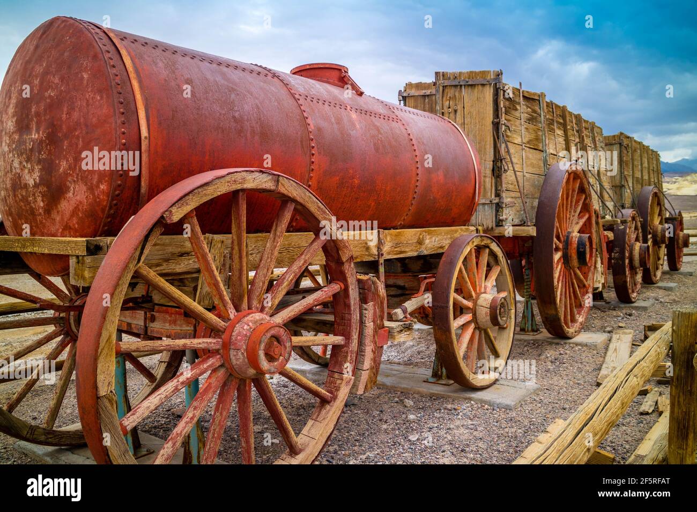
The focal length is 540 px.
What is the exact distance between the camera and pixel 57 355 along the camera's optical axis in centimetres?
393

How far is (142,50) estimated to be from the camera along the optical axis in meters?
2.76

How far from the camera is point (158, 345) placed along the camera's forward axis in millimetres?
2334

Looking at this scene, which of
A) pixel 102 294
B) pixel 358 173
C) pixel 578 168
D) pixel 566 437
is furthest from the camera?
pixel 578 168

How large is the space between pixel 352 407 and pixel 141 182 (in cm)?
279

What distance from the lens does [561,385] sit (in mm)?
4953

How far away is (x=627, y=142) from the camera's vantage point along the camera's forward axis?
420 inches

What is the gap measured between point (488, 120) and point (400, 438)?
3.56m

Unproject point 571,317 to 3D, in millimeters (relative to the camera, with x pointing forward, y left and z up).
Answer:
(6559, -2715, -746)

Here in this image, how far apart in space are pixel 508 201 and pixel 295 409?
3157 millimetres

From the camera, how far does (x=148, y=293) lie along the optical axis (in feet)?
10.3

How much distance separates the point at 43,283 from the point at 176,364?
44.9 inches

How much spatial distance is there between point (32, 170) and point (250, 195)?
1.10m

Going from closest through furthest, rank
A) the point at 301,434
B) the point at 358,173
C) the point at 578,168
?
the point at 301,434
the point at 358,173
the point at 578,168

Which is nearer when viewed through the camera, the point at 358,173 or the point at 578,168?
the point at 358,173

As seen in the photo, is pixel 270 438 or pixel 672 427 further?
pixel 270 438

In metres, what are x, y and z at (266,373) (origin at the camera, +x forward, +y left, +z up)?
(2.57, 0.39, -0.56)

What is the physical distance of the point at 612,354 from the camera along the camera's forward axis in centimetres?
562

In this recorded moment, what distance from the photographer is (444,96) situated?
592 cm

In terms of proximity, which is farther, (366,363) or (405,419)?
(405,419)

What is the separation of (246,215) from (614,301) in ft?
25.1

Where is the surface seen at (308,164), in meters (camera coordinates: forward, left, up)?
(3.35, 0.25, 0.57)
